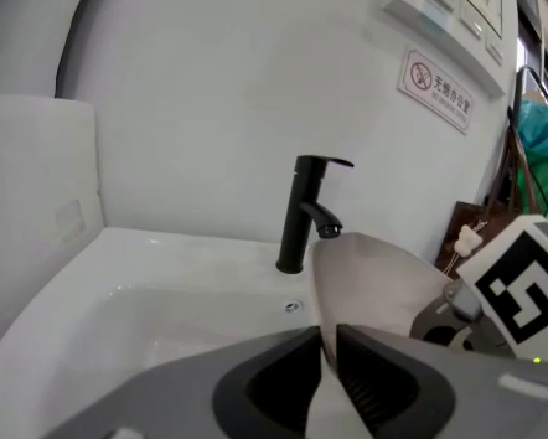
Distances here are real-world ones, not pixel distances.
What is the direct line distance between the spot at <254, 318> and the spot at <283, 106>? No need to be exact. They're about 34 centimetres apart.
What's the camera's distance to the spot at <197, 83>? No need to be exact. Looks like 28 centimetres.
How far is the spot at <283, 106> from where the picture was taken? No need to be exact. I'd say 30 centimetres.
Depth estimate for the spot at <233, 293>, please. No need to be exact. It's roughly 26 centimetres from the lens.
